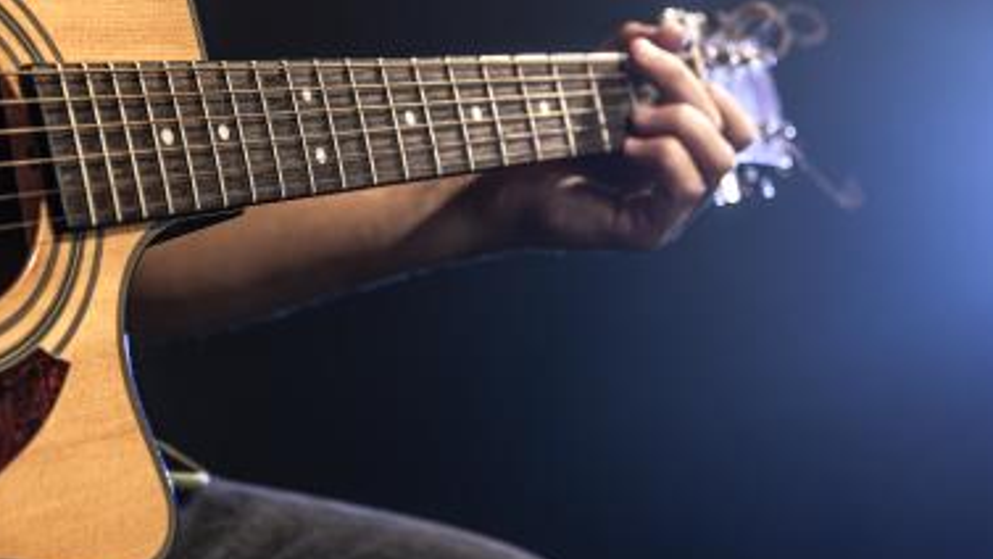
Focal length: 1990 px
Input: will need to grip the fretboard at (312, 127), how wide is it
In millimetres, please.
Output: 50 mm.
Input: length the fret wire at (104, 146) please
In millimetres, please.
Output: 58 mm.
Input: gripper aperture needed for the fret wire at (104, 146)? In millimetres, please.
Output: 2 mm.
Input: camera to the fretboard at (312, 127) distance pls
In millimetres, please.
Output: 799 mm.
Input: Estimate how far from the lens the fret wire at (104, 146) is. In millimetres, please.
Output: 716 mm.
